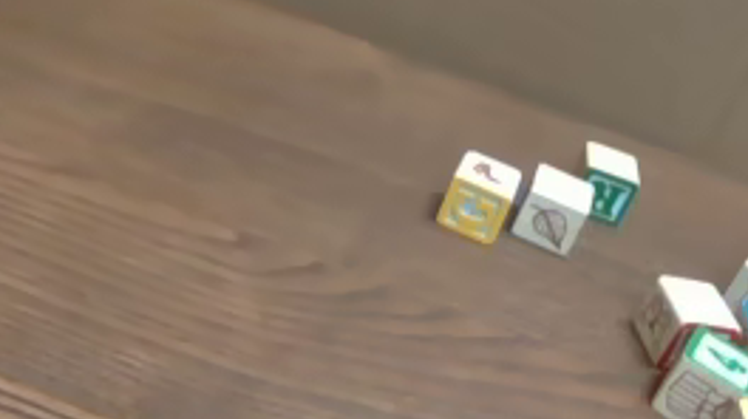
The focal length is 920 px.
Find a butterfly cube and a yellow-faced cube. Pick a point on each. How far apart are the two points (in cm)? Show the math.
Butterfly cube: at (553, 210), depth ≈ 45.8 cm
Yellow-faced cube: at (483, 191), depth ≈ 44.7 cm
Gap in the image plane ≈ 3.9 cm
Depth gap = 45.8 - 44.7 = 1.1 cm
Straight-line distance = √(gap in the image plane² + depth gap²) = √(3.9² + 1.1²) = 4.1 cm
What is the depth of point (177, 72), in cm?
52.1
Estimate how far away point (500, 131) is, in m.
0.572
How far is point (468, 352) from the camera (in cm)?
38.2
